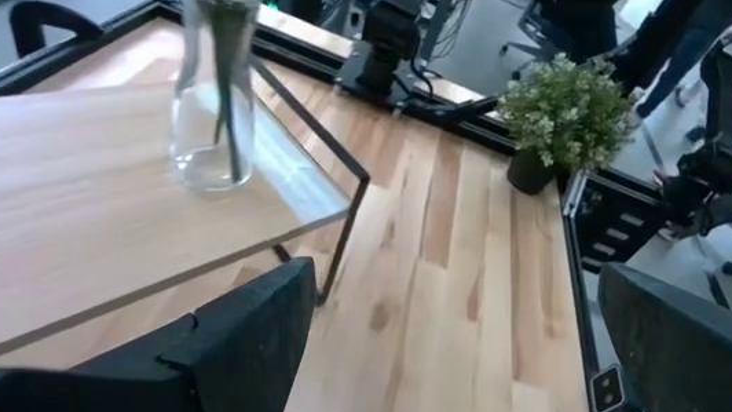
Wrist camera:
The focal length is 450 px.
left/right shift for the vase near (x=211, y=121): Left 15.2 centimeters.
approach-axis distance from the fingertips to the vase near (x=211, y=121): 19.8 centimeters.
up/down move to align with the vase near (x=211, y=121) (tool frame): Up 0.7 centimeters.
